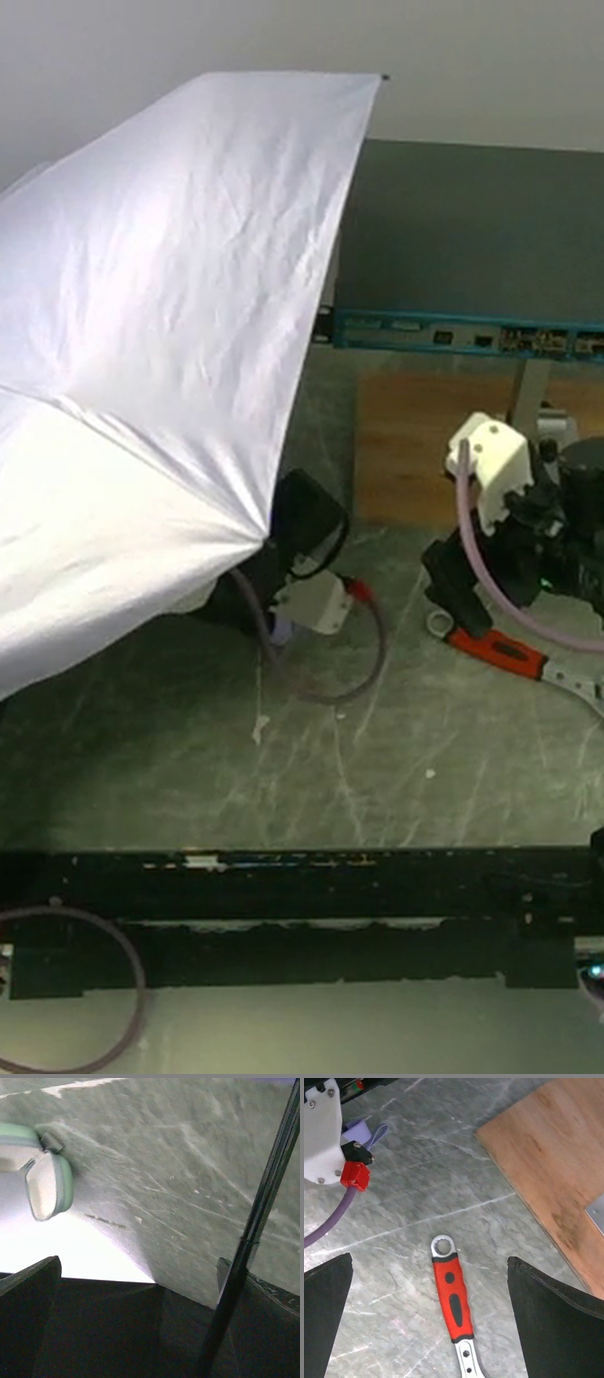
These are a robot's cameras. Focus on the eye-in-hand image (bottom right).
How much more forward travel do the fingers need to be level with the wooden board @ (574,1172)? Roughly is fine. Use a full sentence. Projected onto the approach axis, the distance from the fingertips to the wooden board @ (574,1172) comes to 22 cm.
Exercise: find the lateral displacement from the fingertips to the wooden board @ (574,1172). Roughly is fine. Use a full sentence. The side offset from the fingertips to the wooden board @ (574,1172) works out to 19 cm to the right.
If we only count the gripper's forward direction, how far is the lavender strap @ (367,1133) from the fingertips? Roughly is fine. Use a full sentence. Along where the gripper points, the separation between its tips and the lavender strap @ (367,1133) is 23 cm.
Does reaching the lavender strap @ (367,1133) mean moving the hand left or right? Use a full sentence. With respect to the fingers, the lavender strap @ (367,1133) is located on the left.
